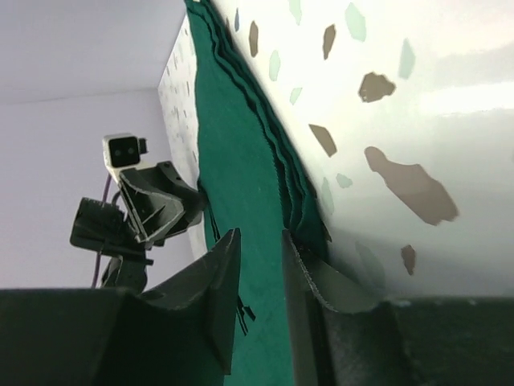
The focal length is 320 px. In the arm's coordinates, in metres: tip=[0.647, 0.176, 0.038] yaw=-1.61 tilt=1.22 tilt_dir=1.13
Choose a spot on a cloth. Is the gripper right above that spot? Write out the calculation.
Cloth: pixel (241, 161)
Going straight down, the gripper lands at: (288, 229)
Offset right in the picture ≈ -0.062 m
Offset up in the picture ≈ 0.013 m
Picture right, in the arm's axes = (cos(yaw), sin(yaw)) = (cos(-1.61), sin(-1.61)) = (-0.039, -0.999)
Picture up, in the arm's axes = (-sin(yaw), cos(yaw)) = (0.999, -0.039)
Move = offset right × picture right + offset up × picture up = -0.062 × (-0.039, -0.999) + 0.013 × (0.999, -0.039) = (0.015, 0.061) m
New position = tip + move = (0.647, 0.176) + (0.015, 0.061) = (0.662, 0.237) m
Distance to move = √(0.015² + 0.061²) = 0.063 m
Lined up (within 0.02 m)? 0.063 ≥ 0.02, so no
